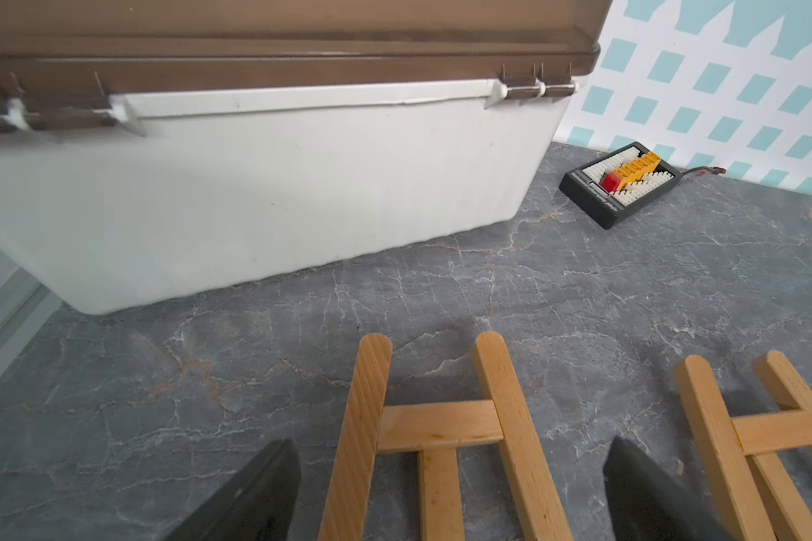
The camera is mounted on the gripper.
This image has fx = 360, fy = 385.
[request] State the lateral offset of the black connector board at (580, 188) with respect to the gripper tips. Report lengths in m.
[reply] right by 0.130 meters
[request] Measured only along the gripper's pointing direction, how far away from the fingertips is the pale wooden board at (435, 425)? Report lengths in m.
[reply] 0.062 meters
[request] Along the gripper's pointing direction, how far is the fingertip plane from the black connector board at (580, 188)? Report lengths in m.
[reply] 0.282 meters
